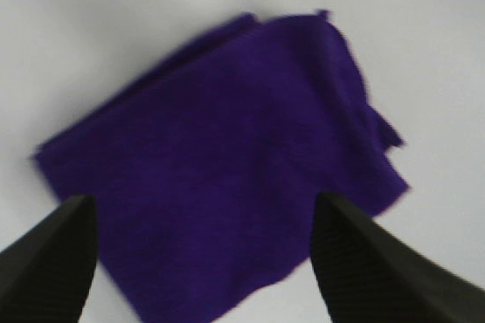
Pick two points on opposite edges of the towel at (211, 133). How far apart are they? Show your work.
Actual size ≈ 13.8 cm
Edge pixels: (163, 61), (298, 265)
Apparent size = √((298 - 163)² + (265 - 61)²) = 245 px
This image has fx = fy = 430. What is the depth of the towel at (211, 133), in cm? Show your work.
Distance from the camera = focal length × actual size / apparent size = 430 × 13.8 / 245 = 24.2 cm
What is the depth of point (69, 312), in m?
0.100
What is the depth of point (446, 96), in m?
0.274
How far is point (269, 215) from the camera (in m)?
0.243
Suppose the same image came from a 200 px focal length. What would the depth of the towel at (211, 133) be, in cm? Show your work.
Distance from the camera = focal length × actual size / apparent size = 200 × 13.8 / 245 = 11.3 cm
